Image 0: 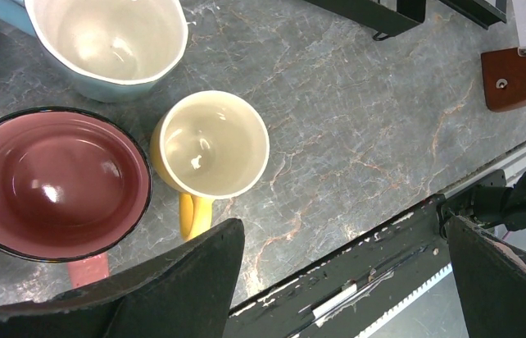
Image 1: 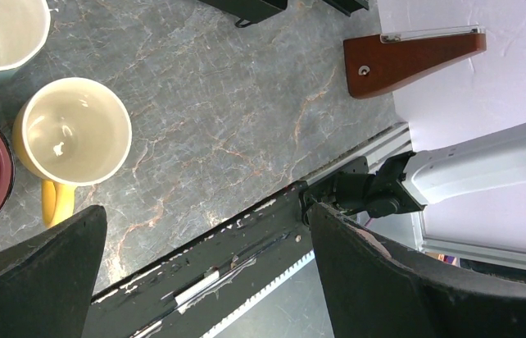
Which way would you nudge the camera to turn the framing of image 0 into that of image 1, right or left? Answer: right
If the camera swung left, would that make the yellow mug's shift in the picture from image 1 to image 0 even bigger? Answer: yes
